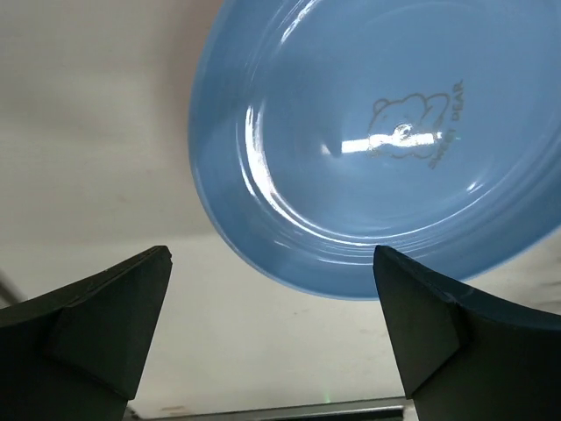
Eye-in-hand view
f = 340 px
I need to know which of the spot at (258, 285) and the spot at (237, 181) is farther from the camera. Tell me briefly.
the spot at (258, 285)
I need to know which of the spot at (546, 168) and the spot at (199, 89) is farther from the camera. Tell me briefly.
the spot at (546, 168)
I need to know which of the spot at (154, 211) and the spot at (309, 402) is farther from the camera. Tell me briefly.
the spot at (309, 402)
Quick check: how far is the spot at (309, 402) from the spot at (258, 285)? Tell me briefly.
approx 25.1 cm
how far away is the spot at (494, 207) from the camera in this shot
Tell me briefly.
19.5 cm from the camera.
